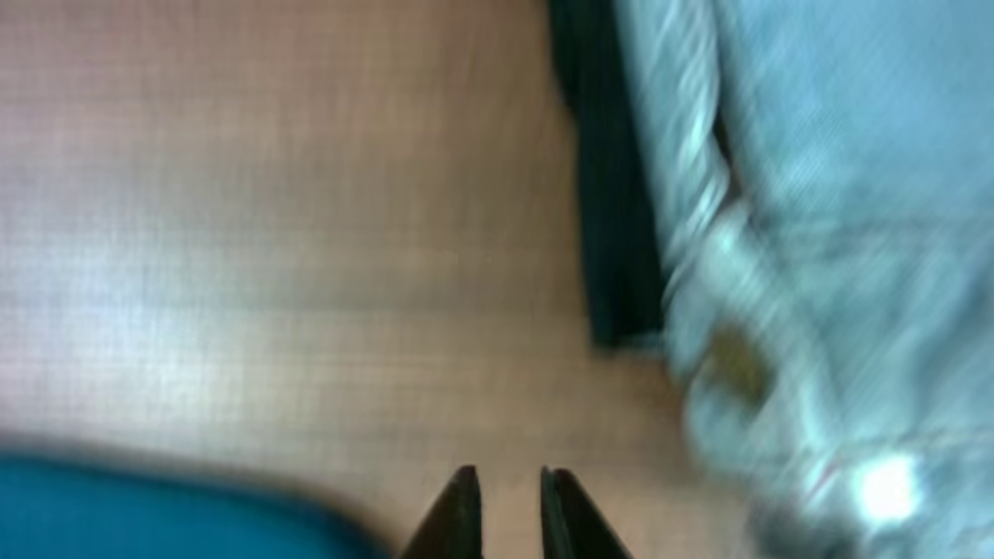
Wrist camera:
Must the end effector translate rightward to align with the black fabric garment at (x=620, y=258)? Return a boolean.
True
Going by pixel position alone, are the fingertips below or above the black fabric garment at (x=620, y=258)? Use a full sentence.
In the photo, the fingertips are below the black fabric garment at (x=620, y=258).
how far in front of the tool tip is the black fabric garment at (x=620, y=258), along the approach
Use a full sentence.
Projected onto the approach axis, the distance from the fingertips to the black fabric garment at (x=620, y=258) comes to 2.5 inches.
